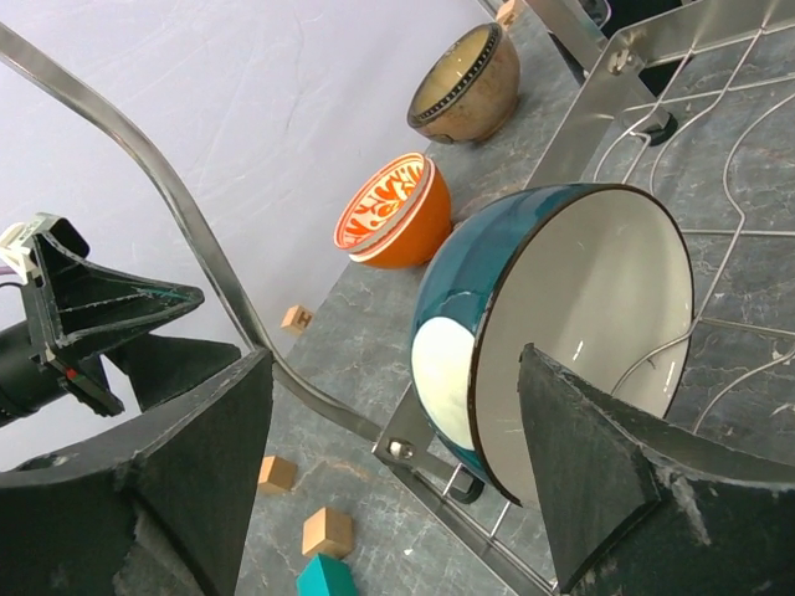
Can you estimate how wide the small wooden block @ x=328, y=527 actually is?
Around 3.4 centimetres.
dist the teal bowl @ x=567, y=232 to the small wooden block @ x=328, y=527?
Around 27.6 centimetres.
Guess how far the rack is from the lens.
Around 27.5 centimetres.
